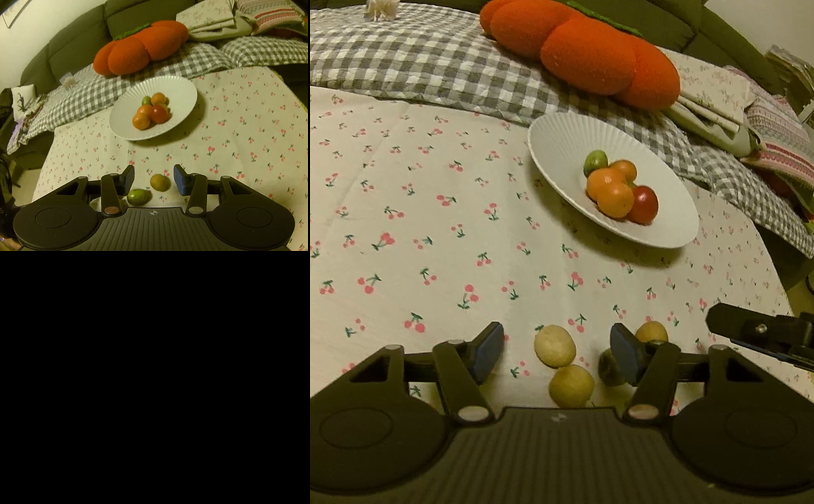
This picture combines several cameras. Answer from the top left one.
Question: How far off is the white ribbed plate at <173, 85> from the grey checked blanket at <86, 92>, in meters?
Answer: 0.317 meters.

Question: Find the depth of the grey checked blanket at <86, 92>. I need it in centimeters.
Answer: 46.3 centimeters.

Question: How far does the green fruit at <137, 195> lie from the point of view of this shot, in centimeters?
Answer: 20.7 centimeters.

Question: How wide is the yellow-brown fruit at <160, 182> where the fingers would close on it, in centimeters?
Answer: 3.1 centimeters.

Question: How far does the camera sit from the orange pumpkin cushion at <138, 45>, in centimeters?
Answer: 34.9 centimeters.

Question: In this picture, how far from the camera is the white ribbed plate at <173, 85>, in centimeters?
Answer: 34.6 centimeters.

